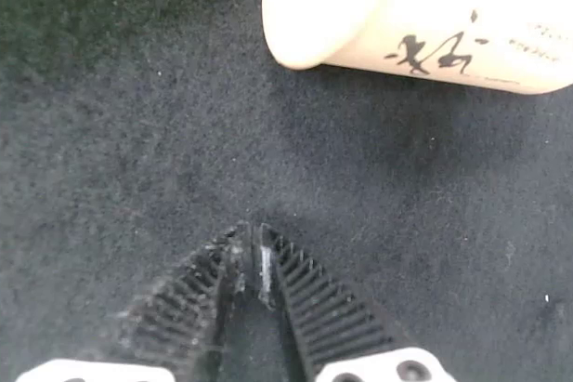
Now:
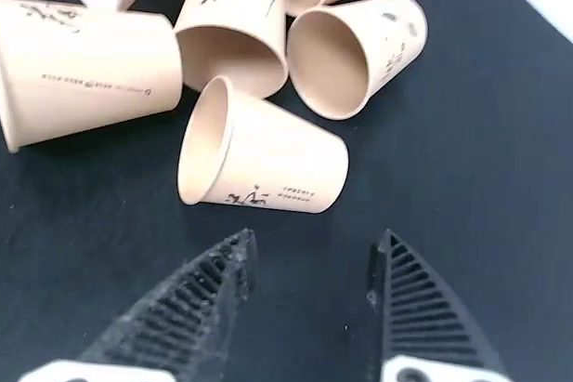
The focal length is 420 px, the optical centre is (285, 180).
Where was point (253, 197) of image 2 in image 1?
[452, 48]
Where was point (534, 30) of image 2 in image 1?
out of view
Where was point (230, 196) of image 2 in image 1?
[404, 44]
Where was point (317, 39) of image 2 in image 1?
out of view
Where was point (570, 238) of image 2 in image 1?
out of view
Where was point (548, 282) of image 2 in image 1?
out of view
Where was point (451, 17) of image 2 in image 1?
out of view
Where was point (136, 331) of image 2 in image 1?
on the gripper
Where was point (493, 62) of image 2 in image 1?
out of view
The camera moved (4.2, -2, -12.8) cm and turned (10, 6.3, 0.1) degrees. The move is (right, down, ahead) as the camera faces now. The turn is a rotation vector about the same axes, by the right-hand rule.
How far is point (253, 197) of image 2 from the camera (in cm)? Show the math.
Same point in image 1: (452, 48)
Lens distortion: small
With the camera's turn undone = (452, 48) rotated by (-10, -6.3, -0.1) degrees = (395, 128)
Parallax in x = 395 - 253 = 142 px
Pixels from centre = 395 - 285 = 110 px
Depth = (focal length * move right - pixels from centre * move ahead) / parallax = (420 * 4.2 - 110 * (-12.8)) / 142 = (1764 - (-1408)) / 142 = 3172 / 142 = 22.3 cm
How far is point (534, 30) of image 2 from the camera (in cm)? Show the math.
Same point in image 1: out of view, so can't triangulate
Depth ~ 40.3 cm
